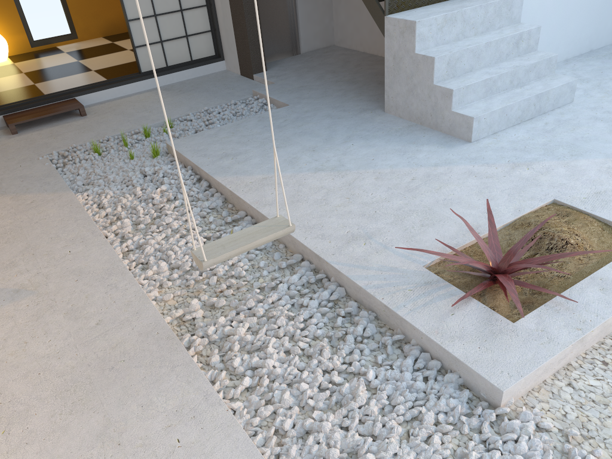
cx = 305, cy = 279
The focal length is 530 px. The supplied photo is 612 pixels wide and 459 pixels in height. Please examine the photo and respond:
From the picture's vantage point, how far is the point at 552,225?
269cm

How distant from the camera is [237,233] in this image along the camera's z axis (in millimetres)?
2366

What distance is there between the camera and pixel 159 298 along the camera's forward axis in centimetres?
275

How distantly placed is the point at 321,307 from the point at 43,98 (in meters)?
4.37

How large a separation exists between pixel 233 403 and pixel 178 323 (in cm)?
64

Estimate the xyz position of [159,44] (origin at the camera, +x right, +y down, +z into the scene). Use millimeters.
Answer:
(-1597, -2567, 5768)

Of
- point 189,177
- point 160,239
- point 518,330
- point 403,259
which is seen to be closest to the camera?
point 518,330

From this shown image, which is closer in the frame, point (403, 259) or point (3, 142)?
point (403, 259)

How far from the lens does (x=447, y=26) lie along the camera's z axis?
3.91 meters

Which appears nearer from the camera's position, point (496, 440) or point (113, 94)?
point (496, 440)

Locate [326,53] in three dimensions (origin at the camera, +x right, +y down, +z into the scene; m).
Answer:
(0.24, -2.63, 6.15)

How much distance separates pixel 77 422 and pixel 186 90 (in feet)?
14.5

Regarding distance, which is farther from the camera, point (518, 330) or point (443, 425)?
point (518, 330)

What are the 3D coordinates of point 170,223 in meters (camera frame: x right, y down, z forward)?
(-0.85, -0.35, 3.32)

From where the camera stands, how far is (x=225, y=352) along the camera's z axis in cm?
239

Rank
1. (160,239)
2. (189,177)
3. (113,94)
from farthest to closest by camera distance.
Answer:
(113,94), (189,177), (160,239)

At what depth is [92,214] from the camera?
11.7ft

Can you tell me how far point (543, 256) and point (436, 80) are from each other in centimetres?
195

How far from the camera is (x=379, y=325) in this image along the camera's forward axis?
244 centimetres

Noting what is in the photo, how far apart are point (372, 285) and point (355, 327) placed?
0.22 meters

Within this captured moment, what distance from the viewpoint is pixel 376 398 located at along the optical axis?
6.76 feet

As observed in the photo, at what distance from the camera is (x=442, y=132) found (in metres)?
3.93

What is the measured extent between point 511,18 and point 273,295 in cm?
325
